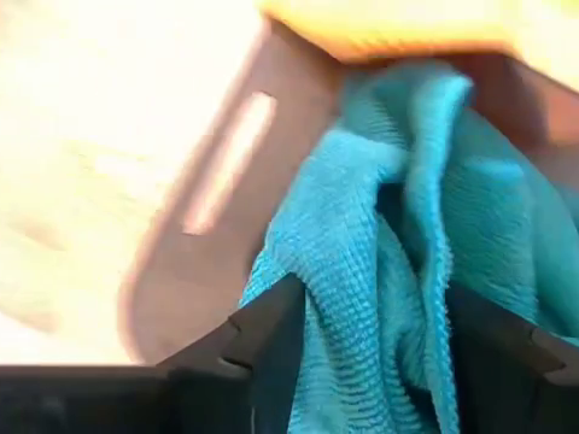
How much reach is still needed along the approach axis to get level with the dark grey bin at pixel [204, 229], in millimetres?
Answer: The approach depth from the fingertips to the dark grey bin at pixel [204, 229] is about 97 millimetres.
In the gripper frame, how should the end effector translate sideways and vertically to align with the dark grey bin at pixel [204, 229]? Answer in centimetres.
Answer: Aligning the claw with the dark grey bin at pixel [204, 229] in the tool frame takes 7.8 centimetres left and 2.3 centimetres down.
